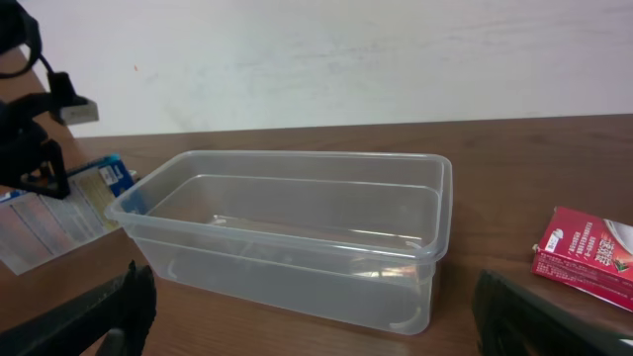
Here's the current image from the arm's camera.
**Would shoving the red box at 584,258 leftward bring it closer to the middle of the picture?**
yes

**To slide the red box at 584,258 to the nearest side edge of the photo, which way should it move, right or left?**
right

